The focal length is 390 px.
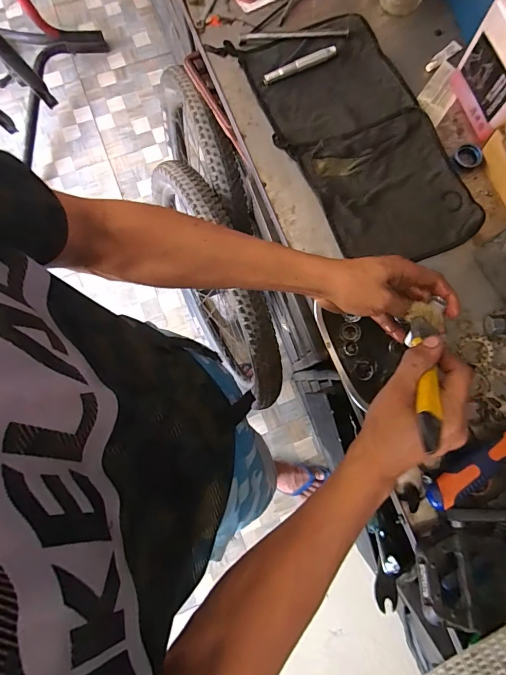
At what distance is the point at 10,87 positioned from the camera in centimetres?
148.0

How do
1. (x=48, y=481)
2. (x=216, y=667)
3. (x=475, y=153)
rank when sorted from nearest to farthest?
(x=48, y=481)
(x=216, y=667)
(x=475, y=153)

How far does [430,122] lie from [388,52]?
0.17m

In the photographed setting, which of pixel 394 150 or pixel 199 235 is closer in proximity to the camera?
pixel 199 235

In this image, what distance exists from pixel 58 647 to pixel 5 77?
1.92m

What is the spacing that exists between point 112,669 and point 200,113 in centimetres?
86.4

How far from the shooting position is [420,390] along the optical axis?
1.097ft

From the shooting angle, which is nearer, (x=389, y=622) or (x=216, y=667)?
(x=216, y=667)

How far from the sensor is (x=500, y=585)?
46.7 cm

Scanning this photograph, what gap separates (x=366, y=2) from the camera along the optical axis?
1.941 ft

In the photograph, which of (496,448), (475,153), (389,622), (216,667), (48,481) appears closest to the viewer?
(48,481)

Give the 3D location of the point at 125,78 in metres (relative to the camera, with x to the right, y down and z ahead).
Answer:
(-0.503, -1.045, 1.499)

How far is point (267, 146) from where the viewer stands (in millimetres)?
572

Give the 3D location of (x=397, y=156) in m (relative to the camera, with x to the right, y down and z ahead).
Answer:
(0.224, -0.282, 0.554)

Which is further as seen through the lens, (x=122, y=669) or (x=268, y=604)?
(x=268, y=604)

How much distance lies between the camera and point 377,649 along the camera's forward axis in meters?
1.20

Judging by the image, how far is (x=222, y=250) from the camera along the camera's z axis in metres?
0.39

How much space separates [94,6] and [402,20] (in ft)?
5.15

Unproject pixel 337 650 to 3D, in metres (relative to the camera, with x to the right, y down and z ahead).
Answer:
(0.262, 0.921, 1.230)

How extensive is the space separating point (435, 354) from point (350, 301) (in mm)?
97

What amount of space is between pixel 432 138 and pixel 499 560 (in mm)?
586

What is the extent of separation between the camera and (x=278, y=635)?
1.088 ft

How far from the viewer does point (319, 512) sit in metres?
0.36
